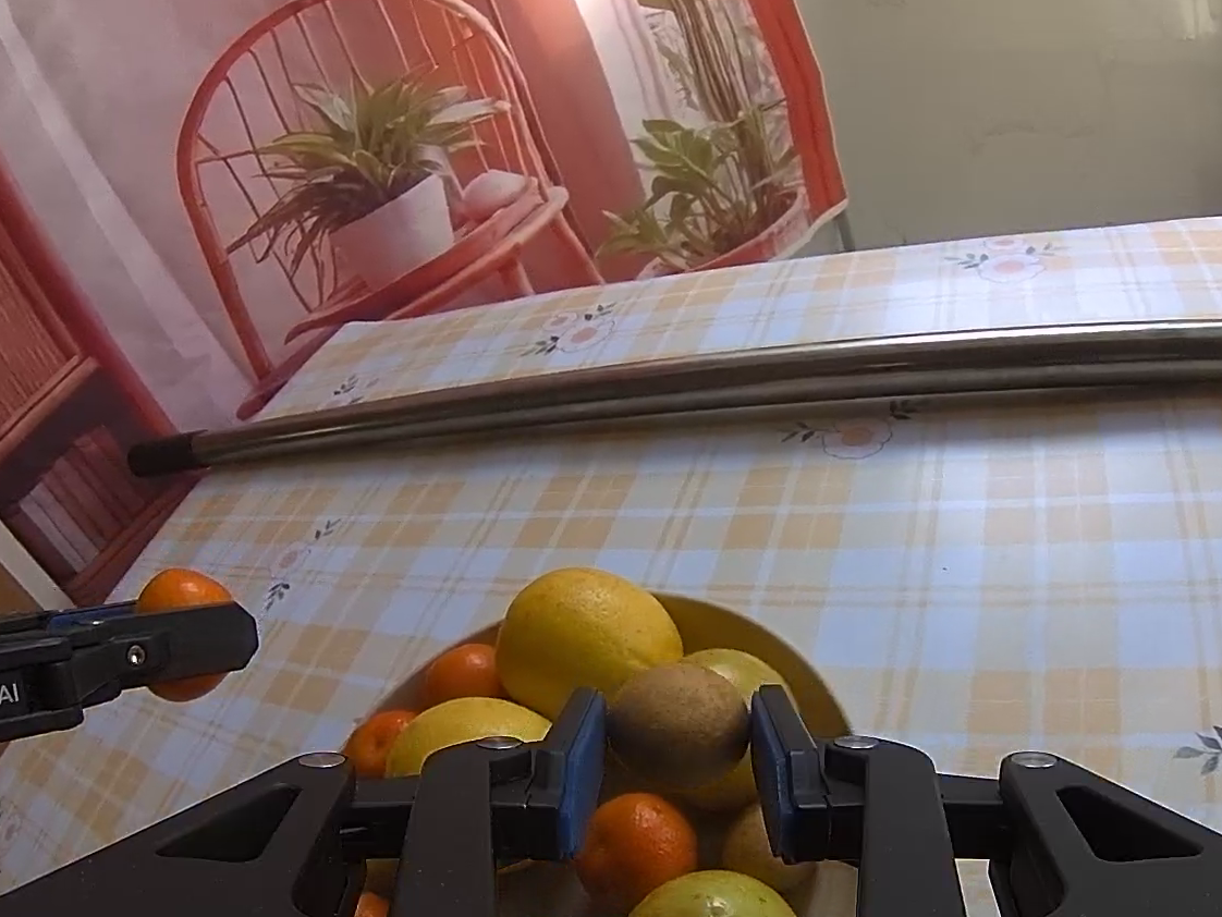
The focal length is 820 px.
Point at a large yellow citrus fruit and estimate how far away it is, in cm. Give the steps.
Position in the image: (579, 627)
Endpoints: (502, 681), (649, 594)
Size in the image = √((649 - 502)² + (681 - 594)²) = 171 px
True size ≈ 5.6 cm
Depth = focal length × true size / size in the image = 820 × 5.6 / 171 = 26.9 cm
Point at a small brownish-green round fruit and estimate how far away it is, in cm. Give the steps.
Position in the image: (675, 720)
Endpoints: (658, 665), (698, 784)
Size in the image = √((698 - 658)² + (784 - 665)²) = 126 px
True size ≈ 2.2 cm
Depth = focal length × true size / size in the image = 820 × 2.2 / 126 = 14.3 cm
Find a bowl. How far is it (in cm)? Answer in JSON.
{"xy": [537, 892], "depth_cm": 23.3}
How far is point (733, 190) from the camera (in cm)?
108.4
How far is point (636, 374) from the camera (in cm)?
40.0
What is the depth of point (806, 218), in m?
1.19
